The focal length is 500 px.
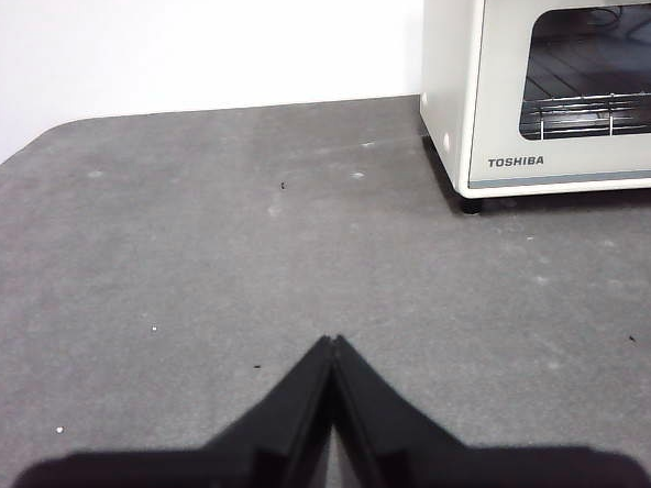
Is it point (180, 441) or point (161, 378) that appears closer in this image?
point (180, 441)

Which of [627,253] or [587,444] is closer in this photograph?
[587,444]

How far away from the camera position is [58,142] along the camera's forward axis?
644 mm

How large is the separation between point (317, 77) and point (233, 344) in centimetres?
50.5

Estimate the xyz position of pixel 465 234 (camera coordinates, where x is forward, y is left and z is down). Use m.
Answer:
(0.392, -0.110, -0.007)

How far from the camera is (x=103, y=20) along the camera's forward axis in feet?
2.202

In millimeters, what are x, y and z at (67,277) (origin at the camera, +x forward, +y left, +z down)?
(377, 193, 25)

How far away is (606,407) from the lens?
9.68 inches

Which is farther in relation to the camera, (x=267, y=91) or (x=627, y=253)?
(x=267, y=91)

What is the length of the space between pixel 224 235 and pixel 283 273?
3.12 inches

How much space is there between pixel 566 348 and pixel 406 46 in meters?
0.525

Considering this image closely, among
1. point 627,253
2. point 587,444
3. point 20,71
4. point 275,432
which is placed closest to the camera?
point 275,432

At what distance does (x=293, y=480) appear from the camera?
0.252 ft

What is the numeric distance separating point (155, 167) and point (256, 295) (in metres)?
0.276

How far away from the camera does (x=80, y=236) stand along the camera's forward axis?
1.409 feet

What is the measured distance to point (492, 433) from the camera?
238 mm

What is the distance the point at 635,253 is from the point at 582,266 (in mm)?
44

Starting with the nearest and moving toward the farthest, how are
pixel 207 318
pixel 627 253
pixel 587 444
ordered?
pixel 587 444 → pixel 207 318 → pixel 627 253

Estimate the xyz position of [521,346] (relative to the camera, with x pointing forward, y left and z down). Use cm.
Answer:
(28.4, -11.2, 5.9)

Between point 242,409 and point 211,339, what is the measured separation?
61 millimetres

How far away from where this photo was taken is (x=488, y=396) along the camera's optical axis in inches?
10.12

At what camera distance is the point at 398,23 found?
2.210 ft

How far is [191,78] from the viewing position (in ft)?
2.328
